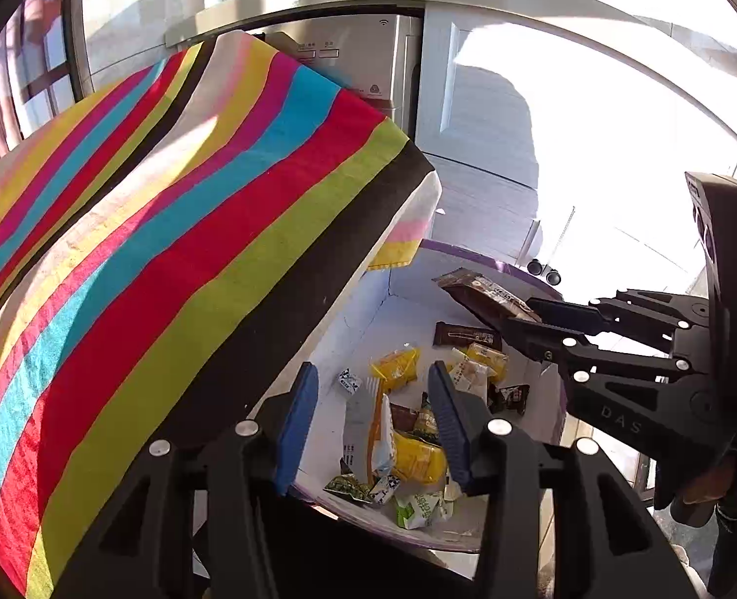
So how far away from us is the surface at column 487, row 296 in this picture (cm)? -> Estimated at 18.2 cm.
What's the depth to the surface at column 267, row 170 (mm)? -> Close to 277 mm.
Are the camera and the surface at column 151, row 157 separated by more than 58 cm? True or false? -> false
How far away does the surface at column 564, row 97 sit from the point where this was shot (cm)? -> It's 26.4 cm away.
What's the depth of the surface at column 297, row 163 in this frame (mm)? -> About 285 mm.
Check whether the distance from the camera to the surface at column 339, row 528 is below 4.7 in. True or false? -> false
